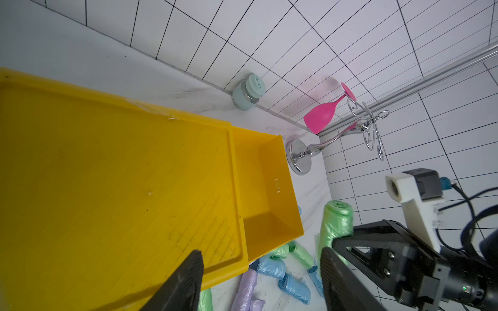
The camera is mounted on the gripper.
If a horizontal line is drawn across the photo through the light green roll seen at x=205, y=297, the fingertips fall above it.
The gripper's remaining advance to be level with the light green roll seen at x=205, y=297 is 12 centimetres.
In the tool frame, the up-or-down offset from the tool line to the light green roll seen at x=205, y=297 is 29 centimetres down.
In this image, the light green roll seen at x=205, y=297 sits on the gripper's left.
